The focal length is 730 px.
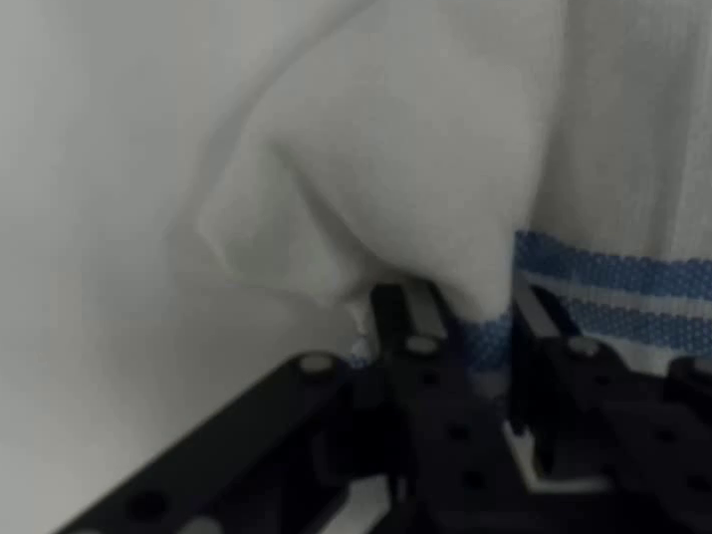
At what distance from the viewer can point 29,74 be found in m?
0.160

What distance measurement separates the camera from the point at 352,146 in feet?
0.489

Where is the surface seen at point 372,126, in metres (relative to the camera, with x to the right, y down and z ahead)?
(0.003, -0.029, 0.148)

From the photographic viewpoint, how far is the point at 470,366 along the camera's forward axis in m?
0.154

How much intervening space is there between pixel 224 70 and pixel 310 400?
0.274 feet

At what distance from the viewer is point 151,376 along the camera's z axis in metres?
0.188

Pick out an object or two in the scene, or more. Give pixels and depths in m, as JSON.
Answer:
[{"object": "towel", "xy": [653, 103], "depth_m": 0.144}]

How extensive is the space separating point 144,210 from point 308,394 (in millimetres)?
80

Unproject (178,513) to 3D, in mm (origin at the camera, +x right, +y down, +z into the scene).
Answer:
(-21, 29, 88)

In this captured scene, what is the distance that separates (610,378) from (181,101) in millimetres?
106

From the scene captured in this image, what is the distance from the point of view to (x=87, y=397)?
0.624 feet

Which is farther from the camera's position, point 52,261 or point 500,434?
point 52,261

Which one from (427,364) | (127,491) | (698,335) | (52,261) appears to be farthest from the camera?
(52,261)

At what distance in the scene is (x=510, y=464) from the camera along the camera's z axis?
0.094m

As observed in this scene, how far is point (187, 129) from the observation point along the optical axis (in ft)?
0.540

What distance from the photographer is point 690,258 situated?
15.1 centimetres

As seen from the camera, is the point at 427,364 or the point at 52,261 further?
the point at 52,261

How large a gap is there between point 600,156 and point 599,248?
0.020 meters
